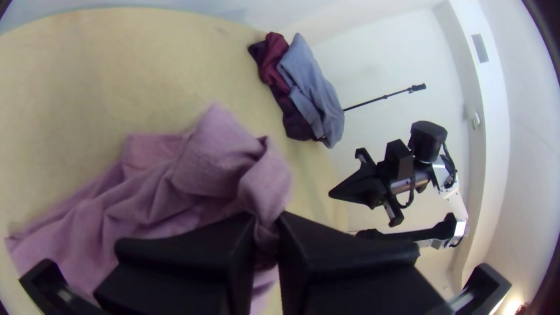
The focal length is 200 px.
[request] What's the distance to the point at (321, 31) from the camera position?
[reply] That's 110.7 cm.
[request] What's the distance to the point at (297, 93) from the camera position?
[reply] That's 44.9 cm.
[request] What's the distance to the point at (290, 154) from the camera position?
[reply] That's 45.4 cm.
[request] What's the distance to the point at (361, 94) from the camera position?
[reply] That's 157.3 cm.
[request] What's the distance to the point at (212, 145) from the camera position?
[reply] That's 9.7 cm.
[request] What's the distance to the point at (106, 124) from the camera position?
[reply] That's 15.1 cm.
